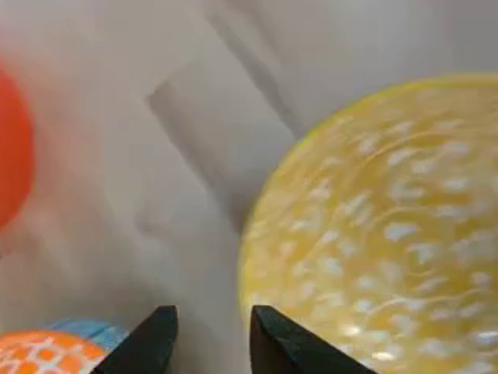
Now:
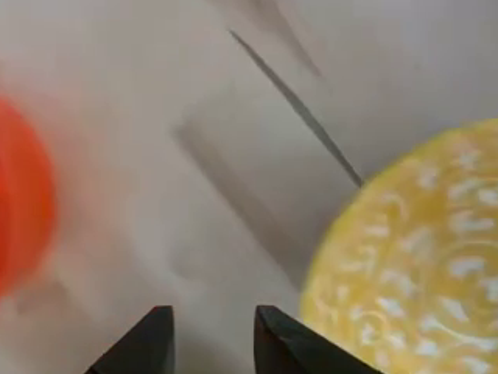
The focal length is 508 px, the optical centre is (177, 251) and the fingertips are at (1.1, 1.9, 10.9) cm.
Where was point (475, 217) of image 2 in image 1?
[408, 184]
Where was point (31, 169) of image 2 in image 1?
[13, 124]
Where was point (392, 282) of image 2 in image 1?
[334, 243]
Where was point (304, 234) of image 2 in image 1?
[254, 191]
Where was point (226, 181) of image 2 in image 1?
[192, 146]
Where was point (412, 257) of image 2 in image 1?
[352, 220]
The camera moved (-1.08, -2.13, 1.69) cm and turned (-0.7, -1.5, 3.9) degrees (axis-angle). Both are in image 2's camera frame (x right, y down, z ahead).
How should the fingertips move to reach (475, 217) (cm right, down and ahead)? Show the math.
In image 1: (408, 184)
Lens distortion: small
Corrected for the turn = (408, 184) rotated by (0.7, 1.5, -3.9) degrees = (419, 161)
Parallax in x = 419 - 475 = -56 px
Pixels from centre = 419 - 177 = 242 px
Depth = (focal length * move right - pixels from centre * move ahead) / parallax = (508 * (-1.08) - 242 * 1.69) / (-56) = (-548.64 - 408.98) / (-56) = -957.62 / (-56) = 17.1 cm
Right of the camera = (x - centre x) * depth / focal length = (475 - 177) * 17.1 / 508 = 10.0 cm
Down from the camera = (y - centre y) * depth / focal length = (217 - 251) * 17.1 / 508 = -1.1 cm
Offset = (right, down, depth) - fingertips = (10.0, -1.1, 17.1) - (1.1, 1.9, 10.9) = (8.9, -3.0, 6.2) cm
Would closing now pinch that exact spot? no
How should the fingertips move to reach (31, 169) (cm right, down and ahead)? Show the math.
In image 1: (13, 124)
Lens distortion: small
Corrected for the turn = (13, 124) rotated by (0.7, 1.5, -3.9) degrees = (19, 129)
Parallax in y = 129 - 169 = -40 px
Pixels from centre = 129 - 251 = -122 px
Depth = (focal length * move down - pixels from centre * move ahead) / parallax = (508 * (-2.13) - (-122) * 1.69) / (-40) = (-1082.04 - (-206.18)) / (-40) = -875.86 / (-40) = 21.9 cm
Right of the camera = (x - centre x) * depth / focal length = (31 - 177) * 21.9 / 508 = -6.3 cm
Down from the camera = (y - centre y) * depth / focal length = (169 - 251) * 21.9 / 508 = -3.5 cm
Offset = (right, down, depth) - fingertips = (-6.3, -3.5, 21.9) - (1.1, 1.9, 10.9) = (-7.4, -5.4, 11.0) cm
Would closing now pinch that exact spot? no
